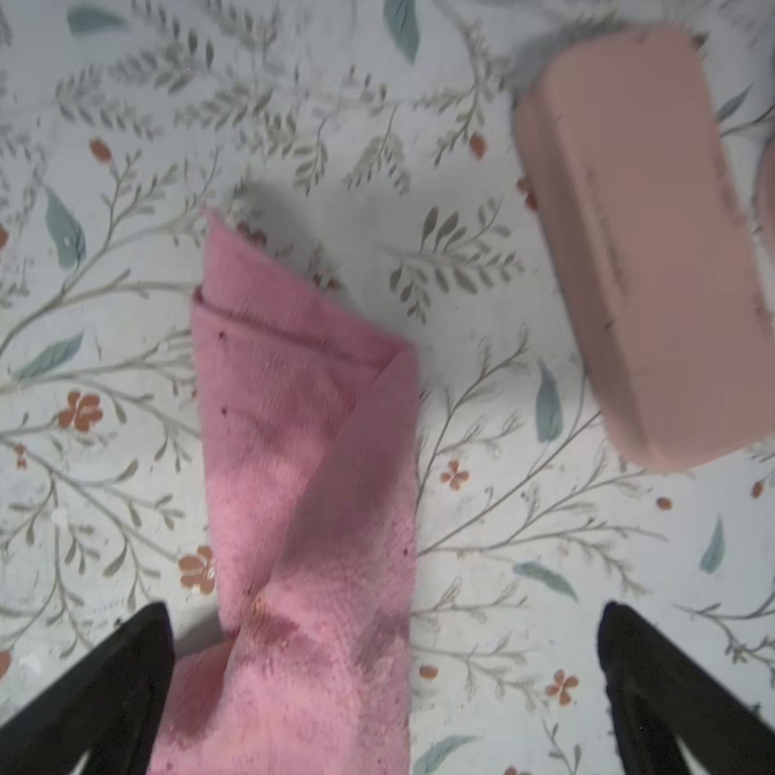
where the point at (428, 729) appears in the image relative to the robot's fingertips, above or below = below
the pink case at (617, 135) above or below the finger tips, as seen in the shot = above
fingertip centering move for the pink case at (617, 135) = 9 cm to the right and 9 cm up
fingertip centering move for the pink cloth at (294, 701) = 3 cm to the left and 7 cm down
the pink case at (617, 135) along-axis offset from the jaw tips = 13 cm
